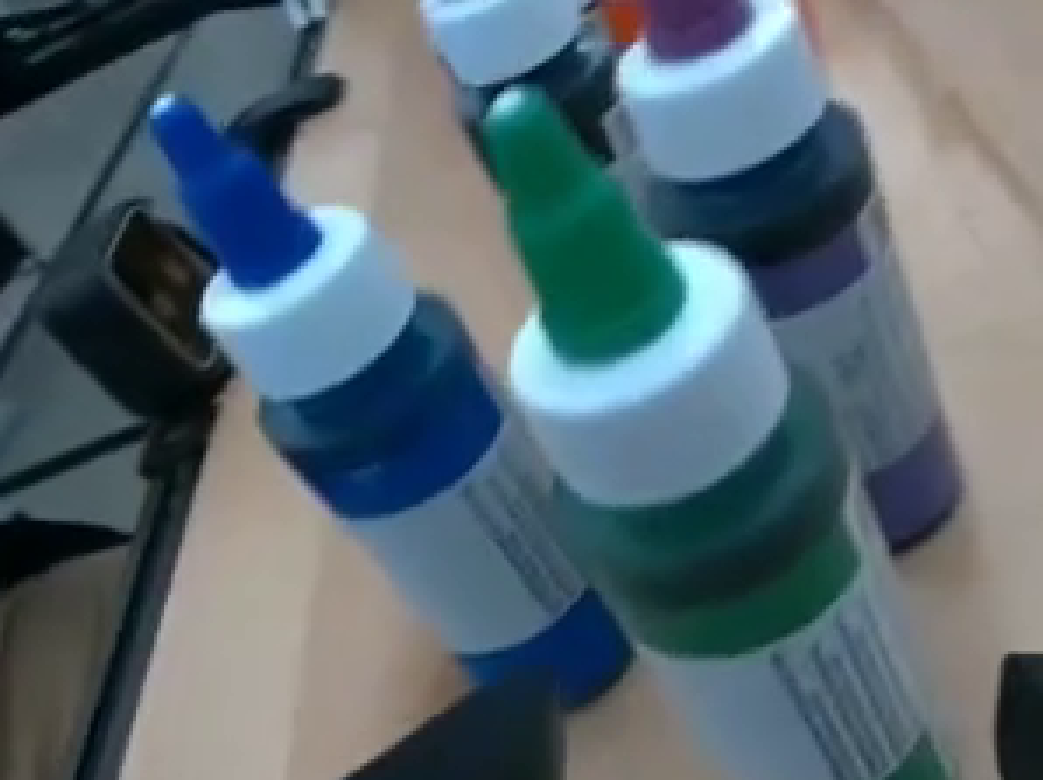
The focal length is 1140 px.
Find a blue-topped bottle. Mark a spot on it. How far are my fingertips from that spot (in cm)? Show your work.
Where the fingertips would meet: pixel (788, 695), depth ≈ 10.9 cm
Blue-topped bottle: pixel (348, 344), depth ≈ 15.9 cm
Forward = object depth - fingertip depth = 15.9 - 10.9 = 5.0 cm
Right of the fingertips ≈ -5.7 cm
Down from the fingertips ≈ -4.1 cm
Total distance = √(forward² + right² + down²) = √(5.0² + (-5.7)² + (-4.1)²) = 8.6 cm
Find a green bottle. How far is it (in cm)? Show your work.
Pixel: (722, 536)
Edges: (565, 534), (829, 424)
Apparent span = √((829 - 565)² + (534 - 424)²) = 286 px
True span ≈ 3.3 cm
Depth = focal length · true span / apparent span = 1140 · 3.3 / 286 = 13.2 cm
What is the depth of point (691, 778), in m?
0.20
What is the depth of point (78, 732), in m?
0.27
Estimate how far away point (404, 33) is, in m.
0.53
